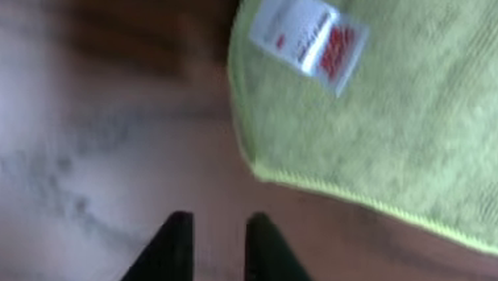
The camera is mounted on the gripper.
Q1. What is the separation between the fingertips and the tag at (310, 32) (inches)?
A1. My estimate: 2.7 in.

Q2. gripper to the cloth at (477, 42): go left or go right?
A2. Right!

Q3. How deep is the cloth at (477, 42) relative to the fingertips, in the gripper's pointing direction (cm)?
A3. 7.1 cm forward.

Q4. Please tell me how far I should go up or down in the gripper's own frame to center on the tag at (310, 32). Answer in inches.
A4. It's 1.1 in up in the gripper's frame.

